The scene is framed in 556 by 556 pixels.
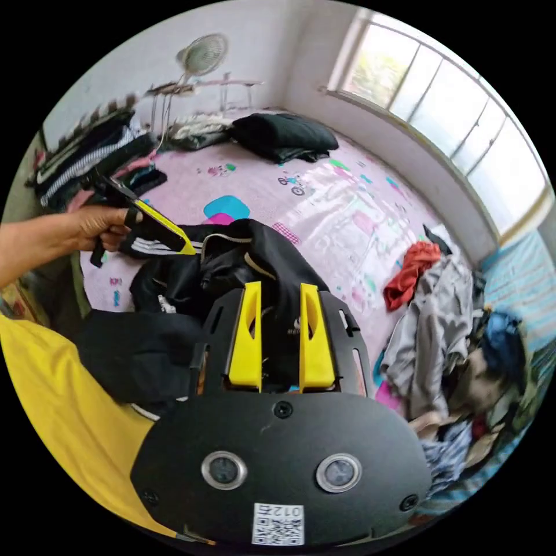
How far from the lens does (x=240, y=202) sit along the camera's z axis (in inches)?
19.61

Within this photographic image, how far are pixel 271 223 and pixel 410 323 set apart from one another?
0.552 meters

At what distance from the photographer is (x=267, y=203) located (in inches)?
20.42

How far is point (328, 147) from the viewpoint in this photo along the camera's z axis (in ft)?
2.429

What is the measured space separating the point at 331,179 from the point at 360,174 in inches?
12.73

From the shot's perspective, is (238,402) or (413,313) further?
(413,313)

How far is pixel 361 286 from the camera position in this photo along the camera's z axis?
0.468m

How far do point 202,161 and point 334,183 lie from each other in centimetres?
62.2

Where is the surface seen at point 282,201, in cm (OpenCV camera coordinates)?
(0.9, -28.6, 53.8)

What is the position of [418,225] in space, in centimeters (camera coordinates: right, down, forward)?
(88.2, -36.5, 77.4)

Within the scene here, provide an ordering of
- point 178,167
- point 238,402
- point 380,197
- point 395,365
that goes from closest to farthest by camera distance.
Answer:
point 238,402 < point 395,365 < point 178,167 < point 380,197

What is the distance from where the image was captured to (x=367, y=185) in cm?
77.1

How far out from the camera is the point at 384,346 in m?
0.410

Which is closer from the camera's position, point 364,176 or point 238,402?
point 238,402

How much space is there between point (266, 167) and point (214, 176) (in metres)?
0.232

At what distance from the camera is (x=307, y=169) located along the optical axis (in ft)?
2.221

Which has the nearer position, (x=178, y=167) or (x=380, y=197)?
(x=178, y=167)

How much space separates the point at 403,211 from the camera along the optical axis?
78.1cm

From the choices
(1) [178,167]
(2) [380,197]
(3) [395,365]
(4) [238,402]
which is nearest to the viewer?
(4) [238,402]

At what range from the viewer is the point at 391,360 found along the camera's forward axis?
1.141 ft

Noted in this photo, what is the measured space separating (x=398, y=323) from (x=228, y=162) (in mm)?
909

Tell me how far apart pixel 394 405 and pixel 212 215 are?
2.701 ft

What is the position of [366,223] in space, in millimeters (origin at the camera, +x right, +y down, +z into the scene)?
(365, -249, 605)
